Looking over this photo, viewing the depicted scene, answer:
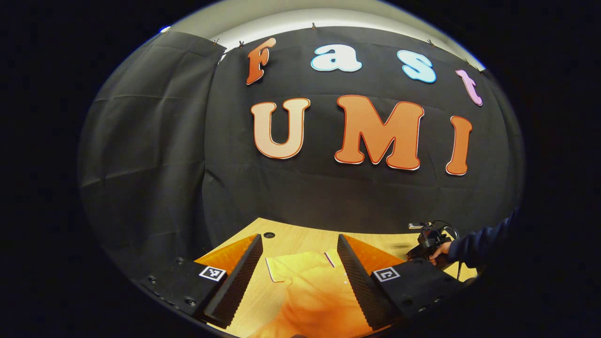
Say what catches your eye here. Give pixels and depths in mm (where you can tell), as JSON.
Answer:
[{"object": "booth wall", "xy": [328, 187], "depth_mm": 679}, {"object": "shirt", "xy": [314, 295]}]

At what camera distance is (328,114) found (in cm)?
59.2

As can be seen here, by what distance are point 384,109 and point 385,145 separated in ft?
0.570

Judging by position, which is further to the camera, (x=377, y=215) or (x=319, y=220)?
(x=319, y=220)

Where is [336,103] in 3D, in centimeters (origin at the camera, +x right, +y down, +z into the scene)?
(15.4, -33.3, 56.7)

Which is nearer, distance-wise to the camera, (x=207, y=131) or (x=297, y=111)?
(x=297, y=111)

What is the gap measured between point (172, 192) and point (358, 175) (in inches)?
38.66

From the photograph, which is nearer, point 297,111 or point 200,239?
point 297,111

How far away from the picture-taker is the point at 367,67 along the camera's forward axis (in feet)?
1.529

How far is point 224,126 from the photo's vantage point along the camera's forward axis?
758mm

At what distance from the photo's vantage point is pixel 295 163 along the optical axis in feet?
2.322

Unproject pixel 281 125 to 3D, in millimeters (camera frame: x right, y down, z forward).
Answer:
(-92, -253, 681)

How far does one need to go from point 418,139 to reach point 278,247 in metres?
0.805

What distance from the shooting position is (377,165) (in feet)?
1.890

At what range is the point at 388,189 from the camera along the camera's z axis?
0.585 m

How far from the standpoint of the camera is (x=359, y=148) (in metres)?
0.583

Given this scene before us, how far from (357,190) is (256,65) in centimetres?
96.2

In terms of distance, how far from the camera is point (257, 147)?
76.1cm
